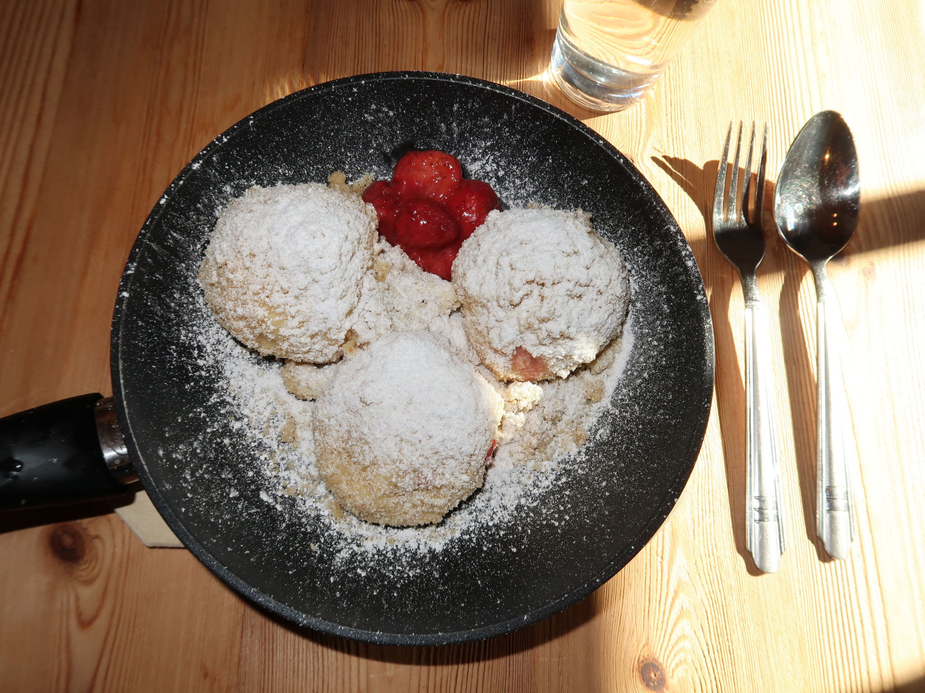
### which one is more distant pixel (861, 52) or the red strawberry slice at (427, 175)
pixel (861, 52)

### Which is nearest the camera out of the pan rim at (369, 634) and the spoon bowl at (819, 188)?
pan rim

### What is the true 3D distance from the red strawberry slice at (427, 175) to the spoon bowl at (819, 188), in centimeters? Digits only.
19.3

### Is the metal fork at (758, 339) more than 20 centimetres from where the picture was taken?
Yes

